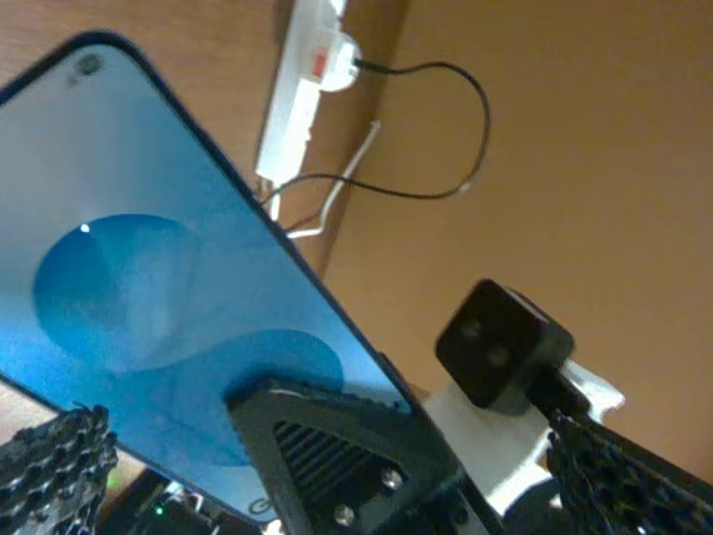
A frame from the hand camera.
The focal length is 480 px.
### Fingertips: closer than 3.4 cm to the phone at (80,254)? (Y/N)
N

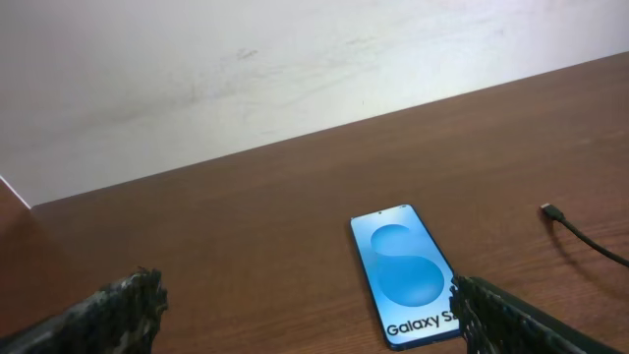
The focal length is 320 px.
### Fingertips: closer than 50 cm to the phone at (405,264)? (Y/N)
Y

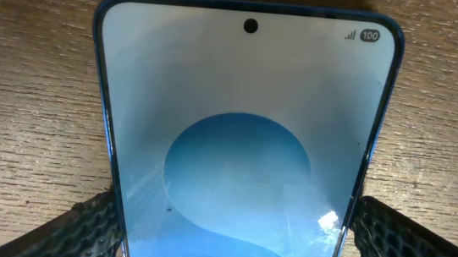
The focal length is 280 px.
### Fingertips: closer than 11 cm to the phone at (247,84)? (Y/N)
Y

